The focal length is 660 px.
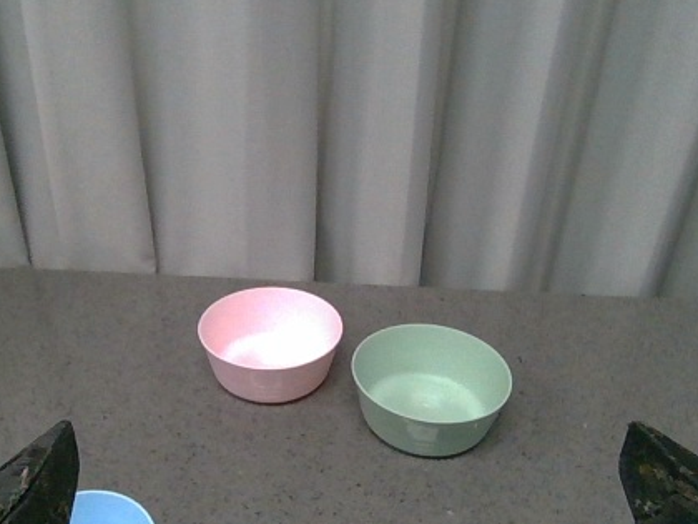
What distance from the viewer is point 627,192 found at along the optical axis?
0.69 metres

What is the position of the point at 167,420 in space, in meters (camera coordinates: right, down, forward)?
(-0.142, 0.123, 0.499)

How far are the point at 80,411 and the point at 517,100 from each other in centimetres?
47.3

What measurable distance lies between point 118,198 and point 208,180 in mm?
95

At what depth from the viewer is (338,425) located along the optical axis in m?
0.51

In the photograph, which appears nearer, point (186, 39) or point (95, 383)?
point (95, 383)

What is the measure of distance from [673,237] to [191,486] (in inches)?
21.36

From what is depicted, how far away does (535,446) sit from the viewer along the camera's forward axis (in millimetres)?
500

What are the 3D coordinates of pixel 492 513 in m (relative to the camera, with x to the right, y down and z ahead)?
(0.095, 0.166, 0.441)

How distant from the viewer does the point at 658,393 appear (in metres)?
0.57

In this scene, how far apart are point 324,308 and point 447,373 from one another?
0.12 meters

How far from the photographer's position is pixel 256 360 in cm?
57.5

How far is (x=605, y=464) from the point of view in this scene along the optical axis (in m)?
0.49

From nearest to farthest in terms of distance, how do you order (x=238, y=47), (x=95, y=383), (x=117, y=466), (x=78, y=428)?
1. (x=117, y=466)
2. (x=78, y=428)
3. (x=95, y=383)
4. (x=238, y=47)

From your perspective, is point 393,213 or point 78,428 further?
point 393,213

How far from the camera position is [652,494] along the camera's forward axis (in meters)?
0.10

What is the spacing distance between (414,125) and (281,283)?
210 millimetres

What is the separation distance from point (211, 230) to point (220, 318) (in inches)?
5.43

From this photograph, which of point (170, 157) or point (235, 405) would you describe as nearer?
point (235, 405)

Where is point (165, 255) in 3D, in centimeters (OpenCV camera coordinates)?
(-19.9, -0.7, 70.4)

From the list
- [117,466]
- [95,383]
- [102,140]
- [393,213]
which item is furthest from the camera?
[393,213]

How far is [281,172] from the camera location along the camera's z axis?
0.64m

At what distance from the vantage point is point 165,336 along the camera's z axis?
1.960 ft
